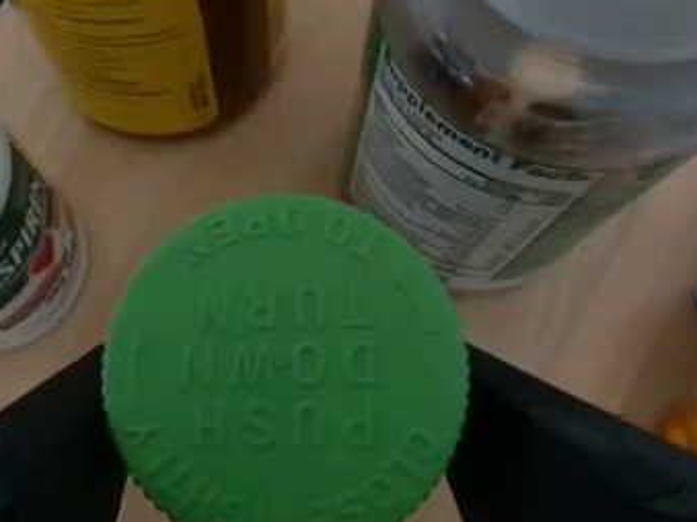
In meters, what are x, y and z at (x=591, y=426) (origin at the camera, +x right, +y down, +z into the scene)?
(0.027, 0.019, 0.081)

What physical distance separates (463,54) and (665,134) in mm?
31

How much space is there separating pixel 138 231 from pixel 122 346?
0.367 feet

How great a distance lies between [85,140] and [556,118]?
13.9 cm

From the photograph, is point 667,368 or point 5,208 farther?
point 667,368

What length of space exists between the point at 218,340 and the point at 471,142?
56 mm

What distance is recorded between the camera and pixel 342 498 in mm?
77

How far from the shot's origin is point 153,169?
18.7 cm

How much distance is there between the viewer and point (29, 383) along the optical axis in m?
0.167

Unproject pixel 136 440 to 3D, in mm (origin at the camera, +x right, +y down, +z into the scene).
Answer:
(-24, 21, 74)

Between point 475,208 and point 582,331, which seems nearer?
point 475,208

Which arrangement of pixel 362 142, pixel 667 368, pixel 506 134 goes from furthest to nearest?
pixel 667 368 > pixel 362 142 > pixel 506 134

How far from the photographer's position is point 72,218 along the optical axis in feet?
0.554

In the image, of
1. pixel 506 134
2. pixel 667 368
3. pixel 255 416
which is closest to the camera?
pixel 255 416

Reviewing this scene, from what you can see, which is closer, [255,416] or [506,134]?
[255,416]

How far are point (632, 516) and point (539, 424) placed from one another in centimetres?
1.5

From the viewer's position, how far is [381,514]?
77 mm

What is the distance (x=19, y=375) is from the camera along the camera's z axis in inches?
6.59

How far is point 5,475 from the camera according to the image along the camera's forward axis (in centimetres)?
5.7

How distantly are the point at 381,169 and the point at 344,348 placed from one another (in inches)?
2.74

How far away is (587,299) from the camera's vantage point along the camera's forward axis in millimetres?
234

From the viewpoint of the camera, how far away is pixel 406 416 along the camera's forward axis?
0.080 metres

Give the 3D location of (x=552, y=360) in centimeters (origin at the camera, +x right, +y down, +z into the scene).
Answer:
(6.4, 3.2, 22.7)
